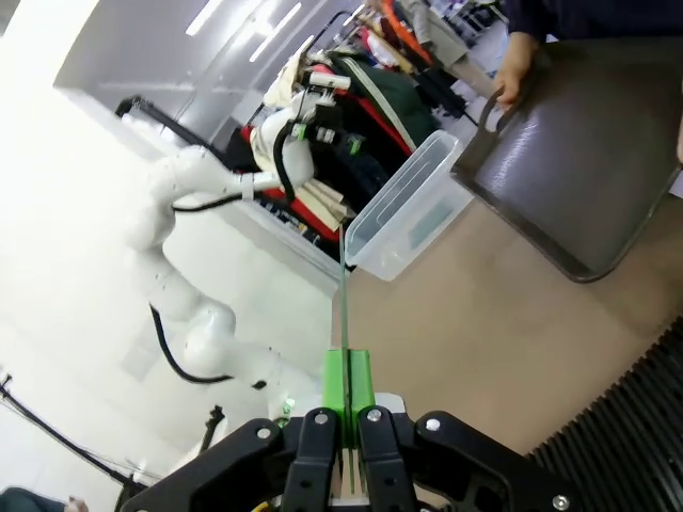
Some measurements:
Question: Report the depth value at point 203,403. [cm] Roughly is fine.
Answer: Depth: 245 centimetres.

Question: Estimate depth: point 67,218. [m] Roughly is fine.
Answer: I'd estimate 1.79 metres.

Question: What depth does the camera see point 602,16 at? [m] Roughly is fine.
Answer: Point 602,16 sits about 0.31 metres away.

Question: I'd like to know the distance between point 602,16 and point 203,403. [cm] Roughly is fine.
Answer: About 279 centimetres, straight-line.

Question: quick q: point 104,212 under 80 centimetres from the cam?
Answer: no

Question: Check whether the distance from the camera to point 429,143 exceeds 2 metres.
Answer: no

